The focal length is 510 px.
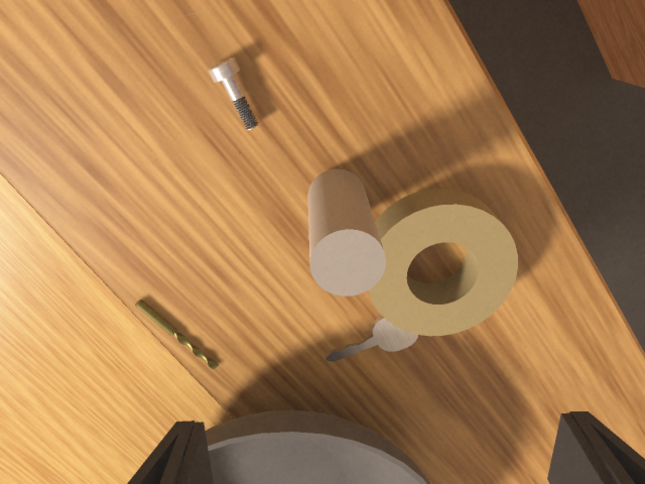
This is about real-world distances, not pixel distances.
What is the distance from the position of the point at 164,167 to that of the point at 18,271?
0.090 metres

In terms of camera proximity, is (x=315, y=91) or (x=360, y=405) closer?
(x=315, y=91)

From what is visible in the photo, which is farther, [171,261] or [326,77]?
[171,261]

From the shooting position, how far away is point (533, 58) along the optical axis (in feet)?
2.834

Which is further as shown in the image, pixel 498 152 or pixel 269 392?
pixel 269 392

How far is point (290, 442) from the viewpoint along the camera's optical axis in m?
0.291

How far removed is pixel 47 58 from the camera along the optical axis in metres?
0.201

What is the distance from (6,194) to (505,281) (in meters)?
0.224

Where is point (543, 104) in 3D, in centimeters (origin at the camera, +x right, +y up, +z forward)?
(38.7, 24.0, 89.8)

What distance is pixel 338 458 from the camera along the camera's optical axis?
0.298m

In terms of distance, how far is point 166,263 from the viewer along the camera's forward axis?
24.3 cm

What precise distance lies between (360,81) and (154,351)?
168 mm

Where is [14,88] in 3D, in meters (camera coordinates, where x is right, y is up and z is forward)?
(-0.123, 0.061, 0.205)

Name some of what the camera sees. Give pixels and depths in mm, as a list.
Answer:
- key [379, 338]: 263 mm
- cylinder [343, 235]: 170 mm
- bolt [234, 90]: 200 mm

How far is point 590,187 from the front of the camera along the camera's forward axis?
0.971 meters

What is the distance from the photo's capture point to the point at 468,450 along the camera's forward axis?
306 millimetres

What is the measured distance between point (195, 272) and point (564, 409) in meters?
0.221

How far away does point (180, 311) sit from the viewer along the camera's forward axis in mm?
255
